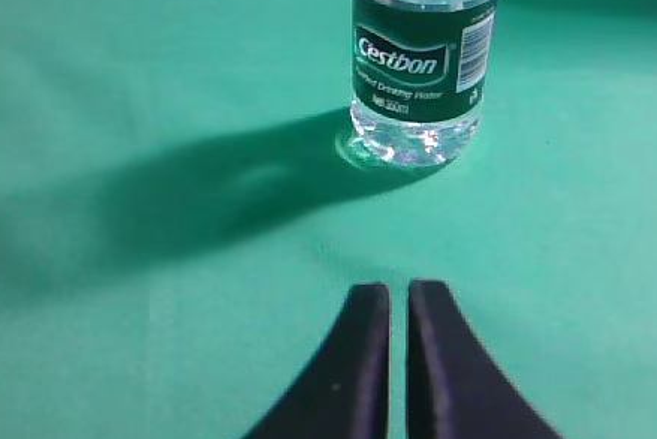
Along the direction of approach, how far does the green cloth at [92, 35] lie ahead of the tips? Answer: 311 millimetres.
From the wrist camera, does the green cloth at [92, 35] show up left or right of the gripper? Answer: Left.
